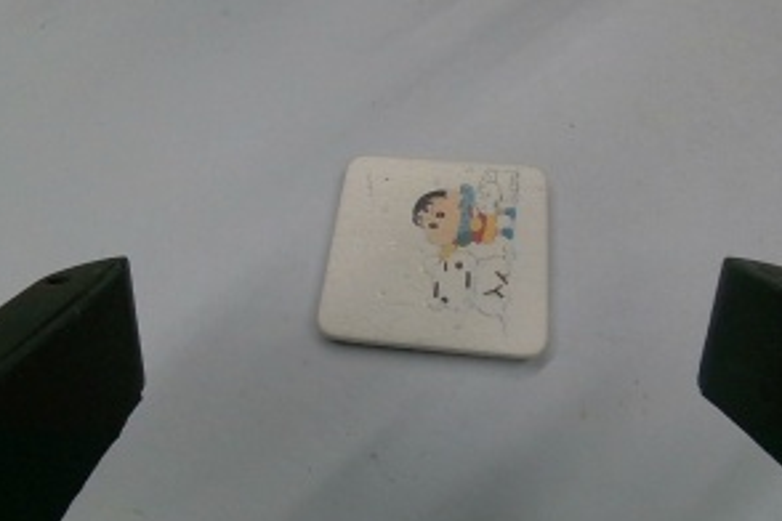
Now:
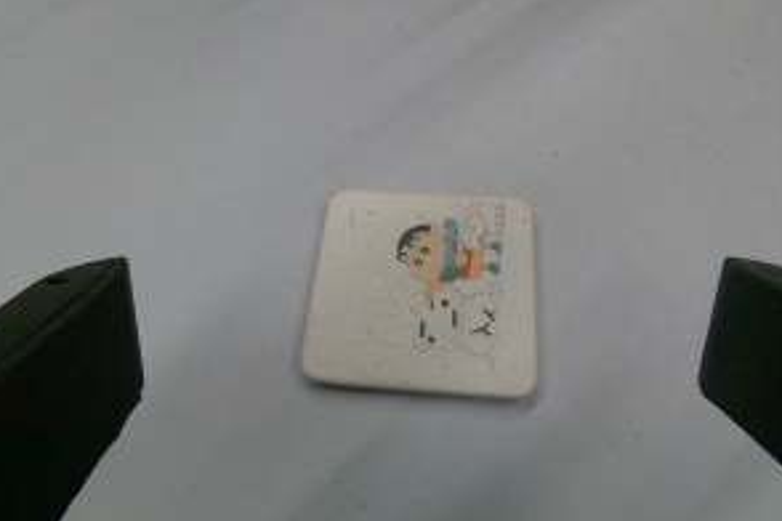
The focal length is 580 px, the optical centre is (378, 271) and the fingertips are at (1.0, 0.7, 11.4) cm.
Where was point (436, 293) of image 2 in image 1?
[451, 256]
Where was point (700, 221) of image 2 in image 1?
[713, 193]
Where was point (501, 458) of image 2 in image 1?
[510, 415]
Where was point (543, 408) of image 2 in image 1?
[553, 368]
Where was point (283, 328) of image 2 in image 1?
[300, 287]
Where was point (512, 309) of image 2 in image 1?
[524, 273]
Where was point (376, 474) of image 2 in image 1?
[389, 428]
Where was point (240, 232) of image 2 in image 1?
[260, 196]
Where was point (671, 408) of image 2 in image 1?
[678, 372]
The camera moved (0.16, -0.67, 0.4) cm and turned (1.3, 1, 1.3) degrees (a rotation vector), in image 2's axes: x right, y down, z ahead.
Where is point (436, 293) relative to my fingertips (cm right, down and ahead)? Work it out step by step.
Match in image 1: (451, 256)
Lens distortion: small
With the camera's turn undone = (451, 256) rotated by (-1.3, -1, -1.3) degrees = (441, 268)
Disparity in y = 268 - 293 = -25 px
Pixels from centre = 268 - 271 = -3 px
Depth = (focal length * move down - pixels from centre * move ahead) / disparity = (580 * (-0.67) - (-3) * 0.4) / (-25) = (-388.6 - (-1.2)) / (-25) = -387.4 / (-25) = 15.5 cm
Right of the camera = (x - centre x) * depth / focal length = (436 - 378) * 15.5 / 580 = 1.6 cm
Down from the camera = (y - centre y) * depth / focal length = (293 - 271) * 15.5 / 580 = 0.6 cm
From the fingertips = (right, down, depth) - fingertips = (1.6, 0.6, 15.5) - (1.0, 0.7, 11.4) = (0.6, -0.1, 4.1) cm
Between the fingers? no
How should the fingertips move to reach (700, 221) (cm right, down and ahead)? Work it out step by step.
Match in image 1: (713, 193)
Lens distortion: small
With the camera's turn undone = (713, 193) rotated by (-1.3, -1, -1.3) degrees = (697, 200)
Disparity in y = 200 - 221 = -21 px
Pixels from centre = 200 - 271 = -71 px
Depth = (focal length * move down - pixels from centre * move ahead) / disparity = (580 * (-0.67) - (-71) * 0.4) / (-21) = (-388.6 - (-28.4)) / (-21) = -360.2 / (-21) = 17.2 cm
Right of the camera ≈ 9.7 cm
Down from the camera ≈ -1.5 cm
From the fingertips = (right, down, depth) - fingertips = (9.7, -1.5, 17.2) - (1.0, 0.7, 11.4) = (8.7, -2.2, 5.8) cm
Between the fingers? no
